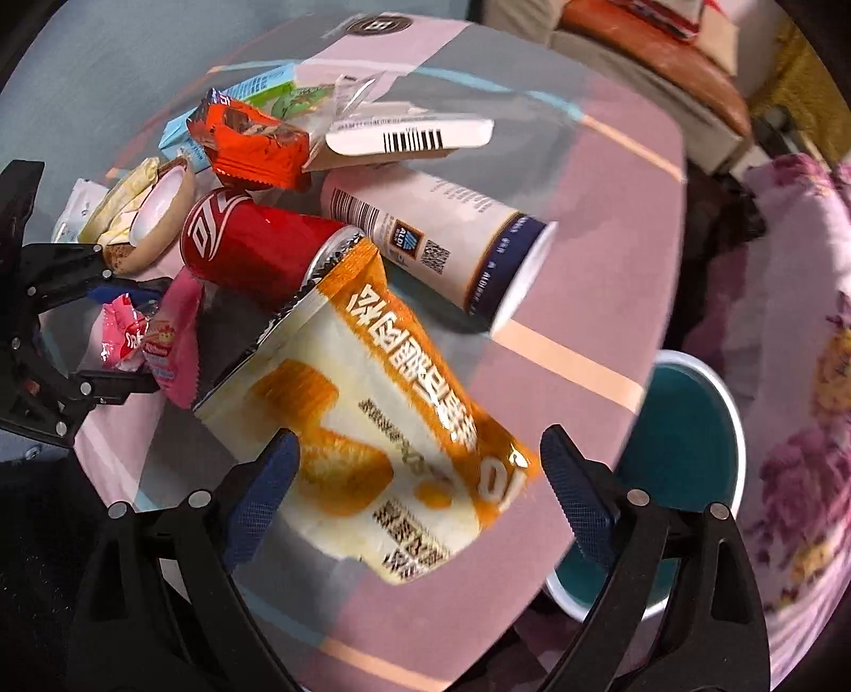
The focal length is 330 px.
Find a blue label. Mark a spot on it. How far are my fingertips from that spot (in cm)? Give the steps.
Where the fingertips would meet: at (422, 434), depth ≈ 12.9 cm
Blue label: at (509, 248), depth ≈ 11.2 cm
Forward = object depth - fingertip depth = 11.2 - 12.9 = -1.7 cm
Right of the fingertips ≈ 3.1 cm
Down from the fingertips ≈ -7.1 cm
Total distance = √(forward² + right² + down²) = √((-1.7)² + 3.1² + (-7.1)²) = 7.9 cm
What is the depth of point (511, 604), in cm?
12.8
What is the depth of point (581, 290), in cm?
16.4
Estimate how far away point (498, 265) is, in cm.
11.3
